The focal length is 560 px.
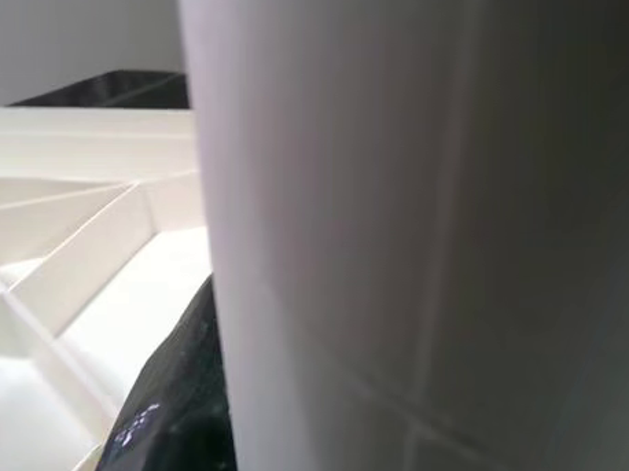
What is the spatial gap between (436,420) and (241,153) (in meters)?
0.036

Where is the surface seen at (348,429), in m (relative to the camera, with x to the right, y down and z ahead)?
(0.004, 0.022, 0.065)

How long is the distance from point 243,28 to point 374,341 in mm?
35

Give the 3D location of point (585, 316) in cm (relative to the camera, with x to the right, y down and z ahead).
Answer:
(2.7, 0.8, 5.4)

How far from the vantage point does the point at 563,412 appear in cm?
6.0

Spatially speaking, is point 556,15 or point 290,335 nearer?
point 556,15

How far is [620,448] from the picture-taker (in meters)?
0.063

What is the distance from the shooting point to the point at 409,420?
0.062m

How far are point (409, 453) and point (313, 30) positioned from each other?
0.047 meters

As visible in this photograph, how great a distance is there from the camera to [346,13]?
0.047 m

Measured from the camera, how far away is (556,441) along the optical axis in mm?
62

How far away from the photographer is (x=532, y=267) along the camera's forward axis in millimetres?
52

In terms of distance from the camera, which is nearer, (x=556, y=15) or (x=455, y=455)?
(x=556, y=15)

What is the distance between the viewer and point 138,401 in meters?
0.069

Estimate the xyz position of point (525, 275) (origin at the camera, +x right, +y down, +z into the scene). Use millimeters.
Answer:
(20, 4, 52)

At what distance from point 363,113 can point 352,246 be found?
0.014 m

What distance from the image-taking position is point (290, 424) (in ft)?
0.223

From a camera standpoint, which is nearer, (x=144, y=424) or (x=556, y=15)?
(x=556, y=15)

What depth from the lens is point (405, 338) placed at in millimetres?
58
